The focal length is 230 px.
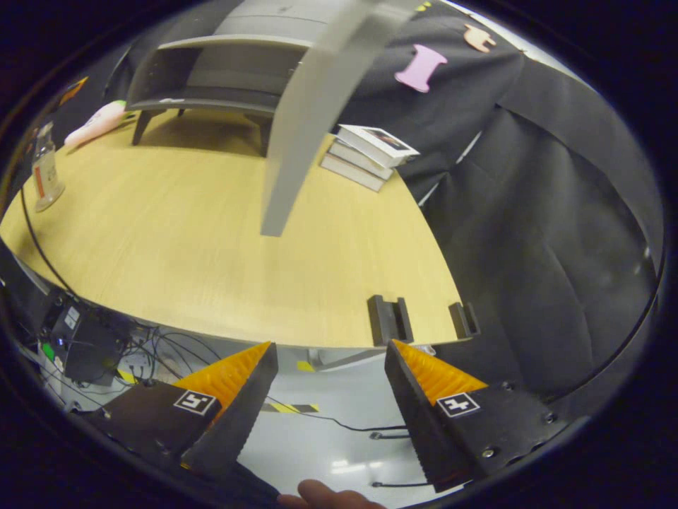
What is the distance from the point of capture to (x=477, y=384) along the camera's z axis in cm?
7.6

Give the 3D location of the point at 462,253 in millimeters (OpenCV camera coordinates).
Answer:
(537, -8, 879)

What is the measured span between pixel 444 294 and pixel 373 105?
0.799m

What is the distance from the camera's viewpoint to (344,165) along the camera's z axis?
0.480m

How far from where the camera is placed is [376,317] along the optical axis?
26.1 centimetres

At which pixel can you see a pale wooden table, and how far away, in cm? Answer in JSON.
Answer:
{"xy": [214, 240], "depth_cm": 24.8}

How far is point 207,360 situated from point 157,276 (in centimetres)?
77.3

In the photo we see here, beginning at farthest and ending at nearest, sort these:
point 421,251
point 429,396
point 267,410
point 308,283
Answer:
point 267,410, point 421,251, point 308,283, point 429,396

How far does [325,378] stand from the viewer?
0.856 m

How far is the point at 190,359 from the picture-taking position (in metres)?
0.670

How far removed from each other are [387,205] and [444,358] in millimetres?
875

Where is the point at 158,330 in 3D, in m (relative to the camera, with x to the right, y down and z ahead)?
(-0.749, 0.356, 0.663)

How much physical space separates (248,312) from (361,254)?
19.6 centimetres

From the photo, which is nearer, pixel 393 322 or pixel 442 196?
pixel 393 322

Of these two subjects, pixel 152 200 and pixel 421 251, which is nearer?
pixel 152 200

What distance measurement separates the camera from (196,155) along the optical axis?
34.0 cm

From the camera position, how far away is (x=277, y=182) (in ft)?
0.337

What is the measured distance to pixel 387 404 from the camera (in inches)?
34.57
